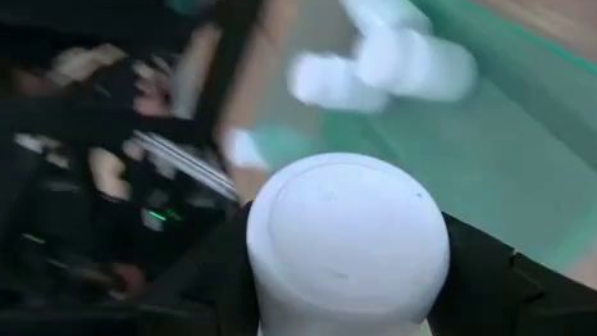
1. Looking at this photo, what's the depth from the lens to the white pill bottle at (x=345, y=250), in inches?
3.1
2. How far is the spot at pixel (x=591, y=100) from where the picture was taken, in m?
0.210
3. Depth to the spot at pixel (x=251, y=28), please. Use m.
0.523
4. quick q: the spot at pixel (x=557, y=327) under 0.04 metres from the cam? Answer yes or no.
no
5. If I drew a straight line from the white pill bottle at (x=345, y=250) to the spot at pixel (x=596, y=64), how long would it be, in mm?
207
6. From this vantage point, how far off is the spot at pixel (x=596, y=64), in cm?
20.8
